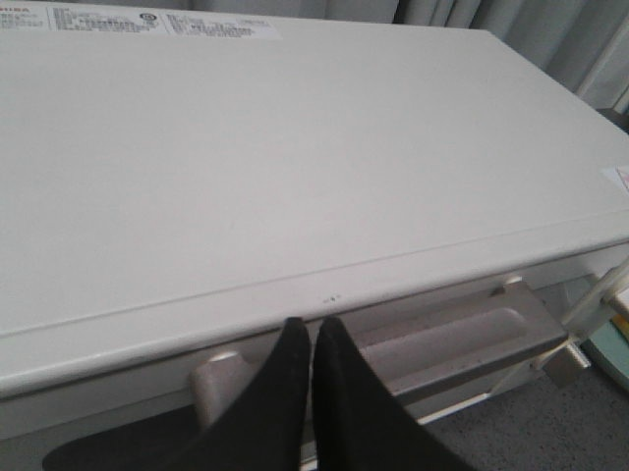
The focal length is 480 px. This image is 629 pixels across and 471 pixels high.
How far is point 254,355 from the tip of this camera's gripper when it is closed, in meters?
0.030

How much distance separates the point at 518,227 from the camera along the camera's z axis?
7.65 inches

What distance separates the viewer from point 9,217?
0.460 ft

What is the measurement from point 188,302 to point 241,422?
0.067 meters

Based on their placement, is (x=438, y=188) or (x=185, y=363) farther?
(x=438, y=188)

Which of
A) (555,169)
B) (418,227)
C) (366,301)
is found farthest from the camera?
(555,169)

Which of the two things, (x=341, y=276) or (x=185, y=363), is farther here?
(x=341, y=276)

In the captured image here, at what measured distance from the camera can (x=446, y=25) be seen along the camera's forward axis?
57.1cm

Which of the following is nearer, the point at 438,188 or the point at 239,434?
the point at 239,434

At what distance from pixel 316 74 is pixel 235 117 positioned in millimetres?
67

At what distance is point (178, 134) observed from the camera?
187 mm

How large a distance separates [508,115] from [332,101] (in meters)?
0.105

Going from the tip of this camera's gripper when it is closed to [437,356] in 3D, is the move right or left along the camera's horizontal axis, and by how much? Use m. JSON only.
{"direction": "right", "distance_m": 0.040}

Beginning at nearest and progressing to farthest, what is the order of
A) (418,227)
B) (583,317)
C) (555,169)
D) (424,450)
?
(424,450), (418,227), (555,169), (583,317)

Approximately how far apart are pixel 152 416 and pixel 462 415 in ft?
0.874

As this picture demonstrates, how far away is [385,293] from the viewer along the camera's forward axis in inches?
6.03

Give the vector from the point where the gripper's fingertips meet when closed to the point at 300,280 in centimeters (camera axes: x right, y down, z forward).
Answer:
(-0.4, -1.3, 3.2)

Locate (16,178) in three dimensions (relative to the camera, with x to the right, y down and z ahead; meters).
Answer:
(-0.093, -0.012, 0.152)

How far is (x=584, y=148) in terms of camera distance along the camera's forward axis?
26.0 cm

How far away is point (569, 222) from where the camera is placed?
0.206 meters

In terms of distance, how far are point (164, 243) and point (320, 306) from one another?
5.1cm

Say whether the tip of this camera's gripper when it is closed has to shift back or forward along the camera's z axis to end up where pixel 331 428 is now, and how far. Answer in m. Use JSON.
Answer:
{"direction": "back", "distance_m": 0.040}

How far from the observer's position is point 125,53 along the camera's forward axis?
0.221 m

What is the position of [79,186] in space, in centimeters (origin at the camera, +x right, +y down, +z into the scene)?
(-7.5, -0.9, 15.5)

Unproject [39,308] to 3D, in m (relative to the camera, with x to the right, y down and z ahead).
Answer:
(-0.068, 0.023, 0.122)

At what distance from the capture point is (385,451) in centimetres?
6.4

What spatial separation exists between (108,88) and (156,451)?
5.46 inches
